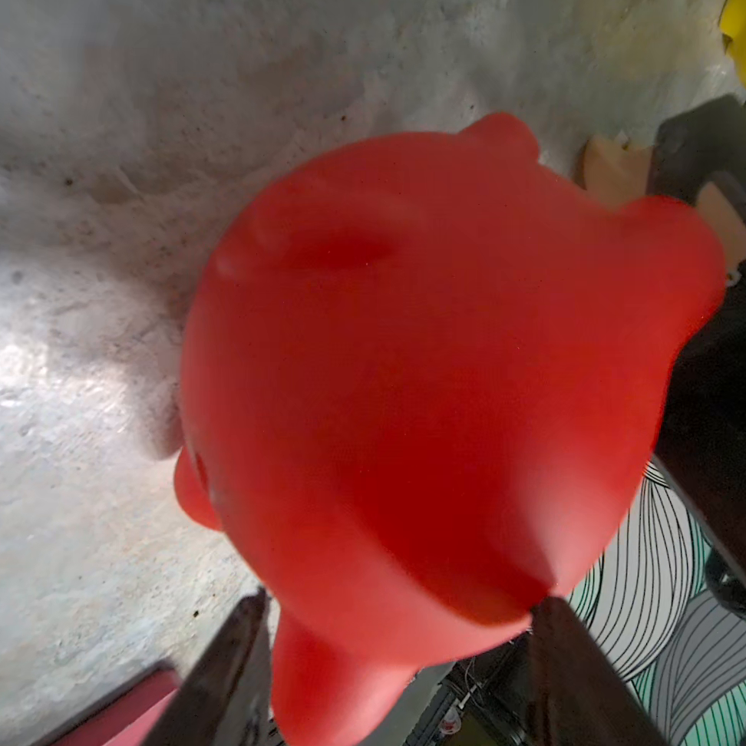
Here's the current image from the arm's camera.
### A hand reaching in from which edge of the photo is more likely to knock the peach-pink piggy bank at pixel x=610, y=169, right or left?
Right

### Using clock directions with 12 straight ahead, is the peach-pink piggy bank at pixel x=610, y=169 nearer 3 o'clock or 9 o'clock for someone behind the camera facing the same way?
3 o'clock

